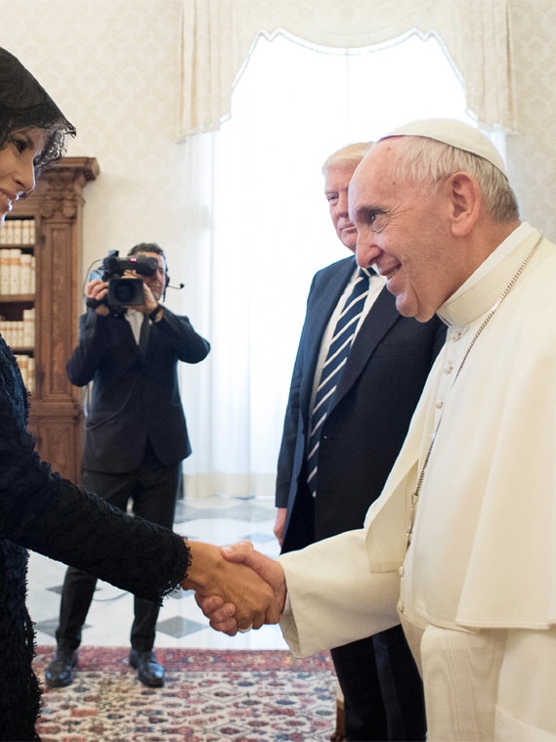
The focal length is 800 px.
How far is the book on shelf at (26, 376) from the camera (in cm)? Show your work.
Edge pixels: (19, 354), (32, 393)
Real span ~ 34.4 cm
Span in pixels = sqrt((32 - 19)**2 + (393 - 354)**2) = 41 px
Distance = focal length * real span / span in pixels = 800 * 34.4 / 41 = 671.2 cm
